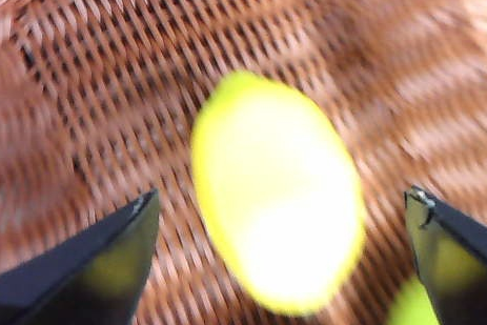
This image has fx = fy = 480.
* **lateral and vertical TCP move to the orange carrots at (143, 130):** Not in view.
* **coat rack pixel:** Coat rack not found.
